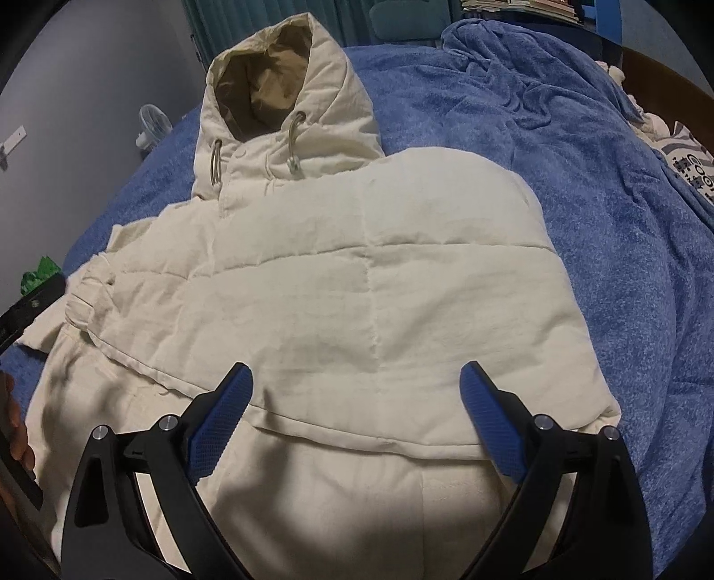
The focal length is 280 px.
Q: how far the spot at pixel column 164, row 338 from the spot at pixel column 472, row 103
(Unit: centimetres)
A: 55.0
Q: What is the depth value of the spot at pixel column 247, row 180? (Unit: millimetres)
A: 270
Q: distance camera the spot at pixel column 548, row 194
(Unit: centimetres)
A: 24.4
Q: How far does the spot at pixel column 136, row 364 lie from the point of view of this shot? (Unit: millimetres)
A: 158
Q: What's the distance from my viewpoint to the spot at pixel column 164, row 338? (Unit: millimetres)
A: 160
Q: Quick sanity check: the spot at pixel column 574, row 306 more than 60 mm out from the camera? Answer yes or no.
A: Yes.
